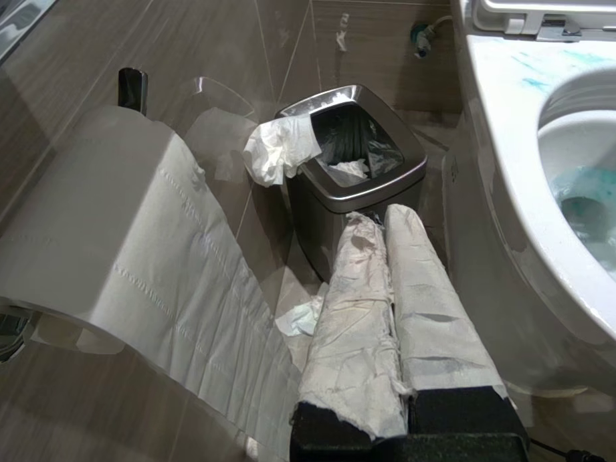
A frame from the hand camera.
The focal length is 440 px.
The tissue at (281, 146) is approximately 10.3 centimeters in width.
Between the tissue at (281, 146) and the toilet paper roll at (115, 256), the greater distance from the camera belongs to the tissue.
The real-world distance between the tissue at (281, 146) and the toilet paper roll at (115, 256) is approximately 47.6 centimeters.
